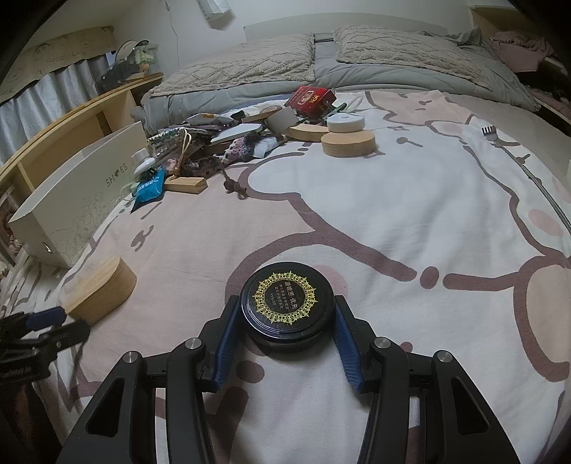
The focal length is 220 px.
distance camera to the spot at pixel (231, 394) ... 3.4 inches
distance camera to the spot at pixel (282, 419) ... 2.9 inches
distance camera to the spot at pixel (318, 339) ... 3.9 inches
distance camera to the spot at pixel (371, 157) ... 8.3 inches
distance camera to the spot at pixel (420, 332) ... 3.5 inches
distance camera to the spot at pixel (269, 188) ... 8.0 inches
